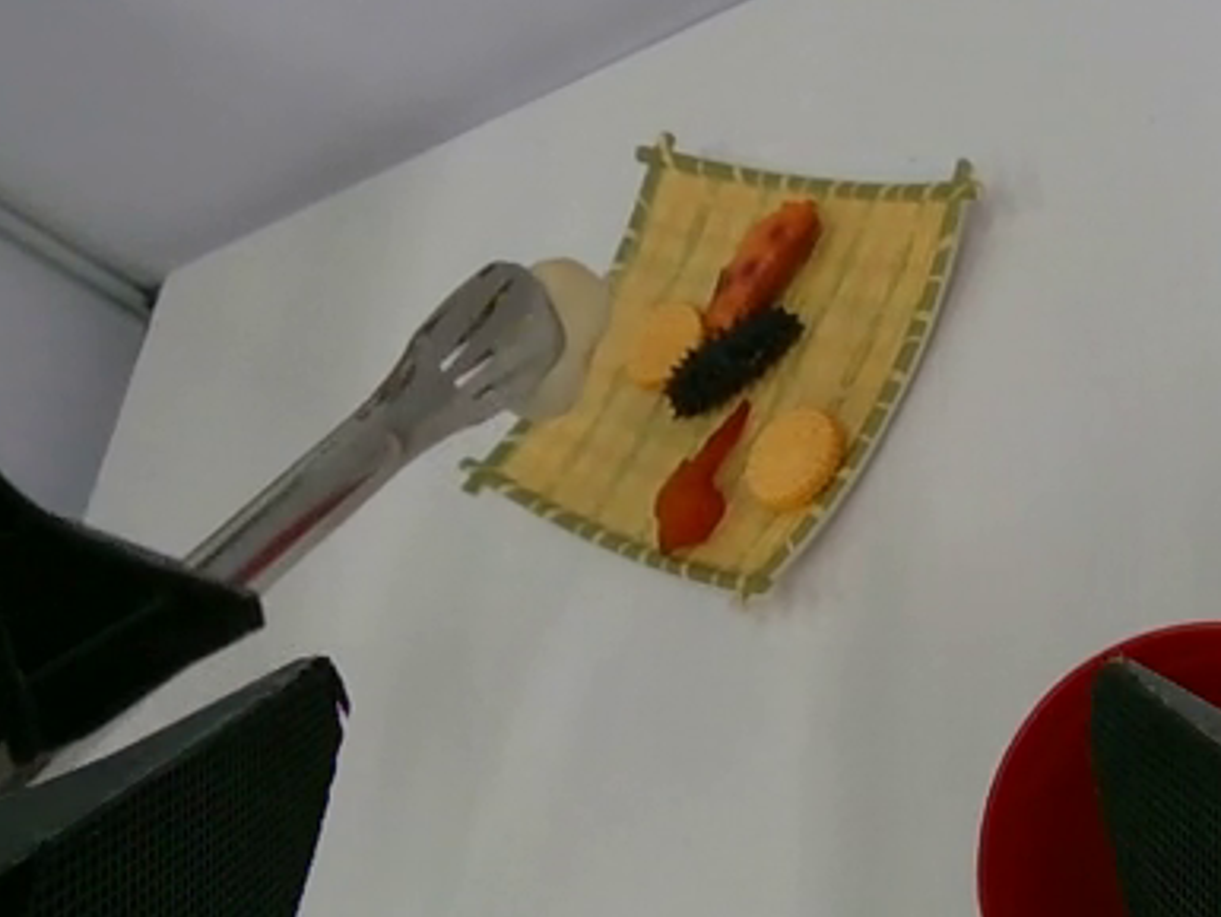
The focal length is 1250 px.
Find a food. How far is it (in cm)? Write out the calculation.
Location: (794, 458)
Edge pixels: (756, 496), (832, 420)
Apparent size = sqrt((832 - 756)^2 + (496 - 420)^2) = 107 px
True size: about 4.6 cm
Distance from the camera = focal length * true size / apparent size = 1250 * 4.6 / 107 = 53.7 cm
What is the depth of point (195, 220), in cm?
98.4
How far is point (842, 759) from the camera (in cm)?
48.5
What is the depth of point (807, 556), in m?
0.536
